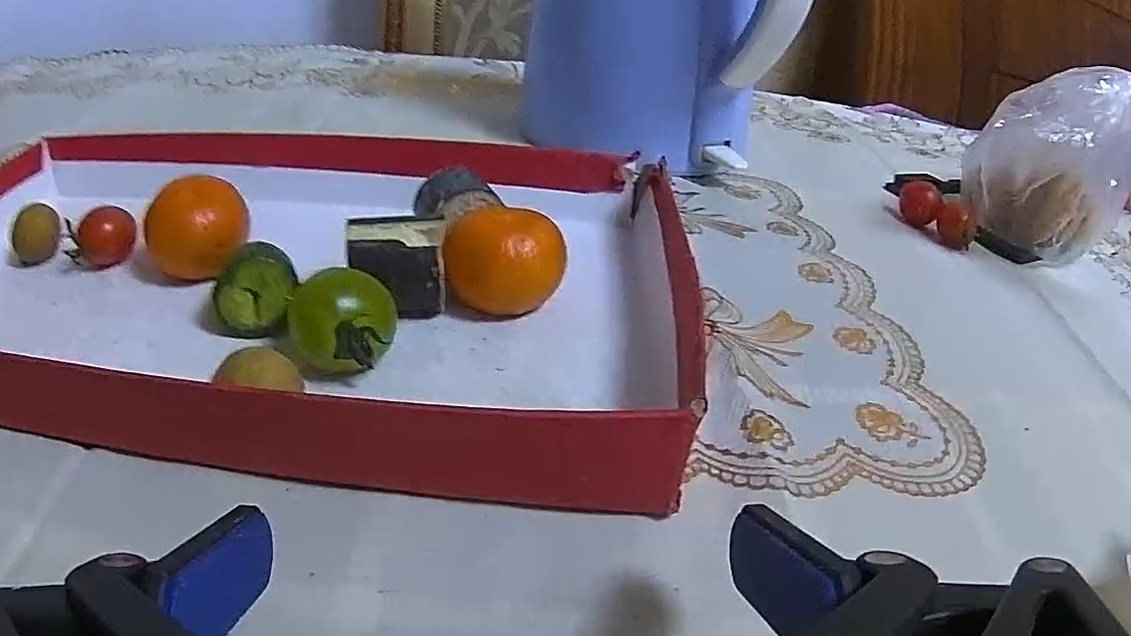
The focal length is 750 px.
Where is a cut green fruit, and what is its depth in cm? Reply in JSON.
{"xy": [257, 284], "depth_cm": 24.4}
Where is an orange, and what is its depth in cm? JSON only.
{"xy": [502, 257], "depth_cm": 25.8}
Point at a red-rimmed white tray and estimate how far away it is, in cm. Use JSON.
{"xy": [608, 428], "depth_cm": 17.5}
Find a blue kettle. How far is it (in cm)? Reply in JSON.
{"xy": [658, 21], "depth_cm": 38.1}
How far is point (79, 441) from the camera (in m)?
0.196
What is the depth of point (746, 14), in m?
0.378
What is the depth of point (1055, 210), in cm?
34.3
